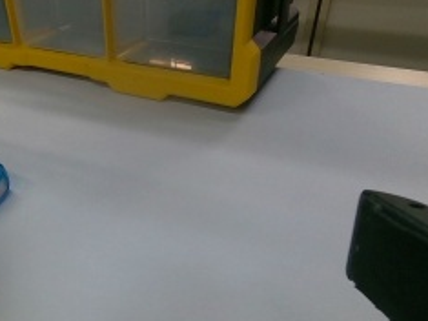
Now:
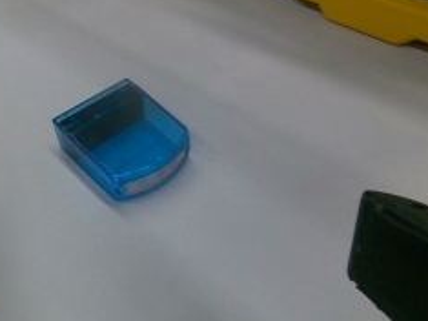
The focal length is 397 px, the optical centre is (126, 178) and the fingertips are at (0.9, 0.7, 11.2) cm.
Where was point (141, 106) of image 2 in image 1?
out of view
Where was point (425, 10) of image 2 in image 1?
[171, 76]
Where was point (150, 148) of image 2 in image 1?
out of view
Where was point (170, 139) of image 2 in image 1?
out of view
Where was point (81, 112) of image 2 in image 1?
out of view
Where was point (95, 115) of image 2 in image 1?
out of view
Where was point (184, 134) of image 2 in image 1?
[1, 169]
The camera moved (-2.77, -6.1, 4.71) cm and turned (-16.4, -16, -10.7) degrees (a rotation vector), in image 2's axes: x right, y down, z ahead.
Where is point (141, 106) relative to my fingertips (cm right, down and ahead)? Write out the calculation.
Match in image 1: out of view, so can't triangulate
Depth: about 20.9 cm
Right of the camera = (x - centre x) * depth / focal length = (141 - 126) * 20.9 / 397 = 0.8 cm
Down from the camera = (y - centre y) * depth / focal length = (106 - 178) * 20.9 / 397 = -3.8 cm
Offset = (right, down, depth) - fingertips = (0.8, -3.8, 20.9) - (0.9, 0.7, 11.2) = (-0.1, -4.5, 9.7) cm
Would closing now pinch that exact spot? no
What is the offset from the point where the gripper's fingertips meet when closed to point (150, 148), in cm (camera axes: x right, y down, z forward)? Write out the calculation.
Match in image 1: out of view, so can't triangulate
Depth: about 19.2 cm
Right of the camera = (x - centre x) * depth / focal length = (150 - 126) * 19.2 / 397 = 1.2 cm
Down from the camera = (y - centre y) * depth / focal length = (148 - 178) * 19.2 / 397 = -1.5 cm
Offset = (right, down, depth) - fingertips = (1.2, -1.5, 19.2) - (0.9, 0.7, 11.2) = (0.3, -2.2, 8.0) cm
Would closing now pinch that exact spot? no
